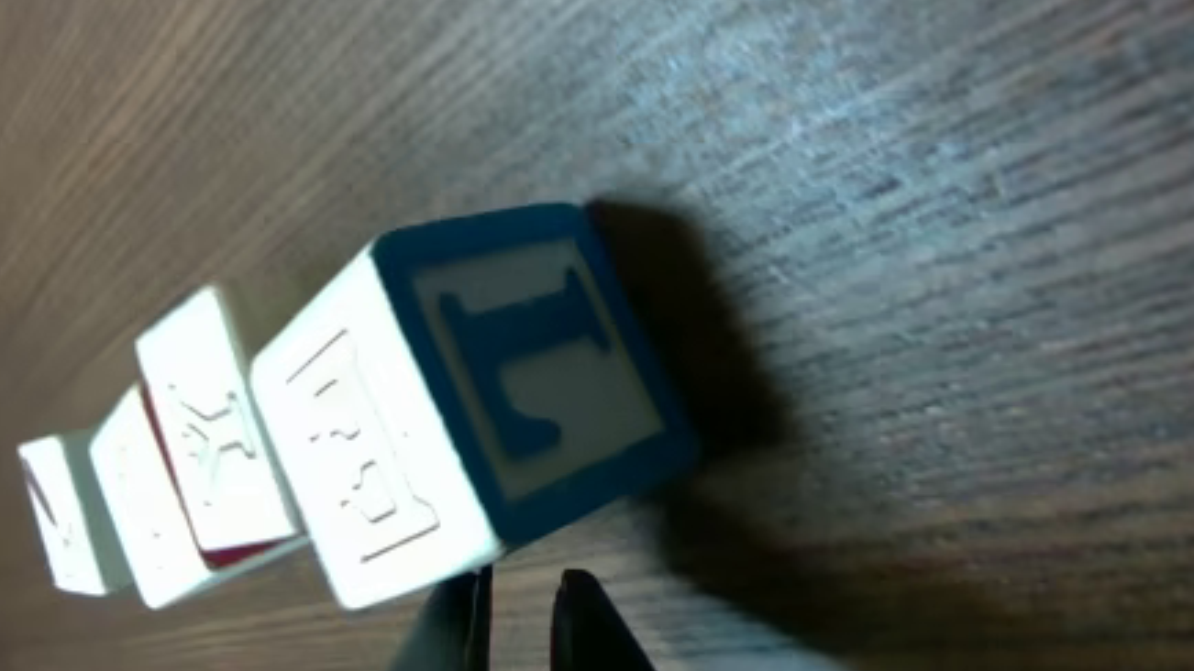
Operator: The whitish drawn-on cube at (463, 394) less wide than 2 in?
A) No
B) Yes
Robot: B)
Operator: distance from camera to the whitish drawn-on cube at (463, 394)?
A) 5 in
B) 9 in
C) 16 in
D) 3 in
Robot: D)
